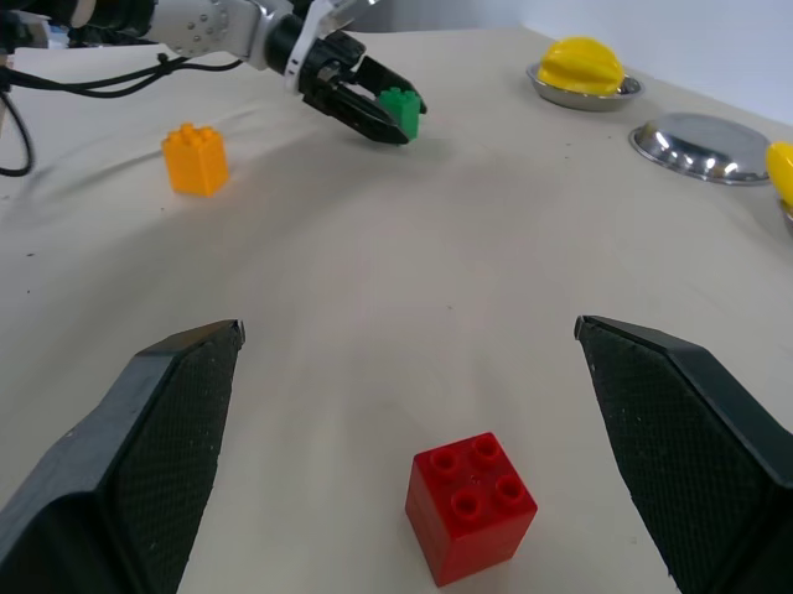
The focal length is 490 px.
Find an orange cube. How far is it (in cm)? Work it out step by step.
Location: (193, 151)
Opposite edges: (188, 122), (201, 194)
Size in pixels = sqrt((201 - 188)^2 + (194 - 122)^2) = 73 px
Real size: about 4.9 cm
Depth = focal length * real size / size in pixels = 490 * 4.9 / 73 = 32.9 cm
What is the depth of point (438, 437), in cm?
21.1
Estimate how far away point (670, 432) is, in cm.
7.2
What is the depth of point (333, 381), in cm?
23.2
